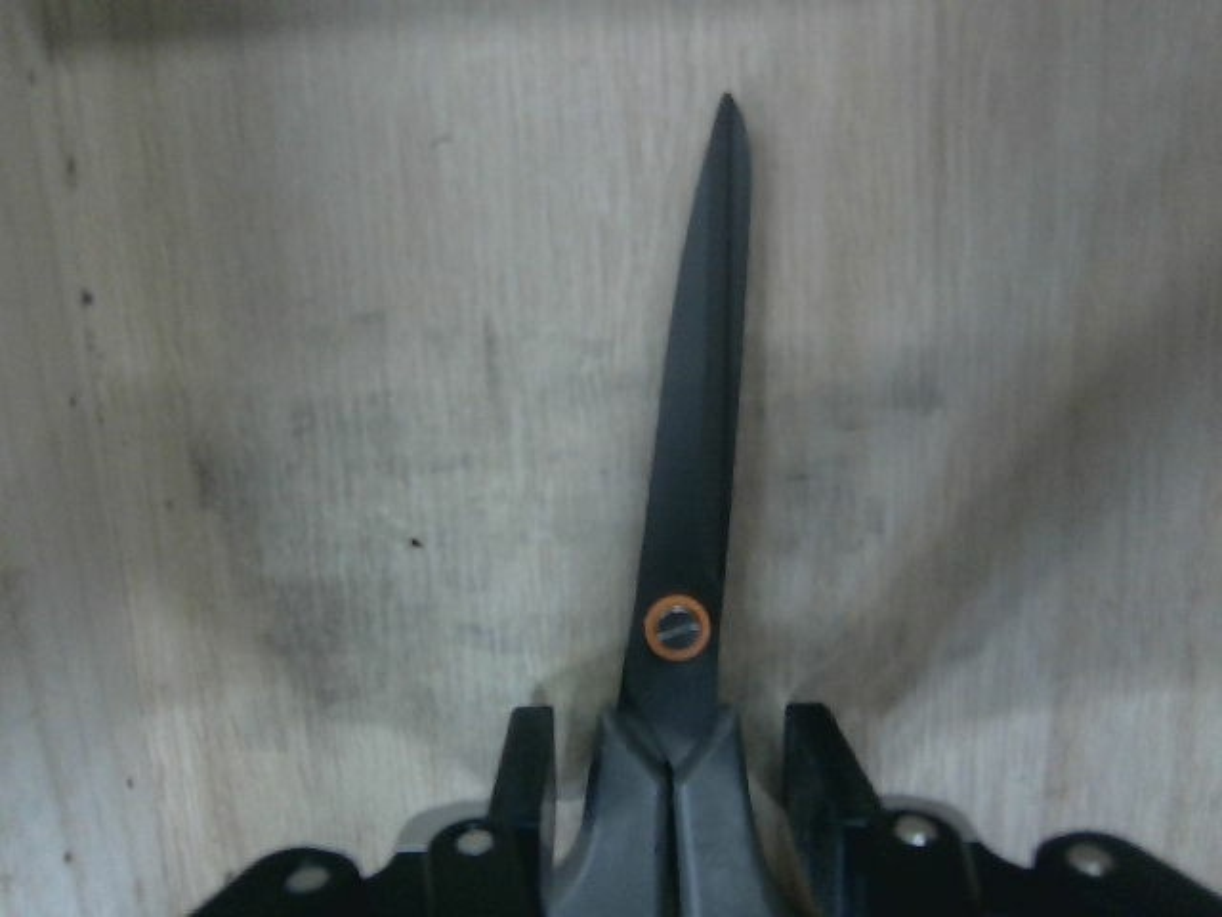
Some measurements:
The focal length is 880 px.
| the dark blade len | 9.4 cm |
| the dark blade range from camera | 13.8 cm |
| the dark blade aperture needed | 1.2 cm |
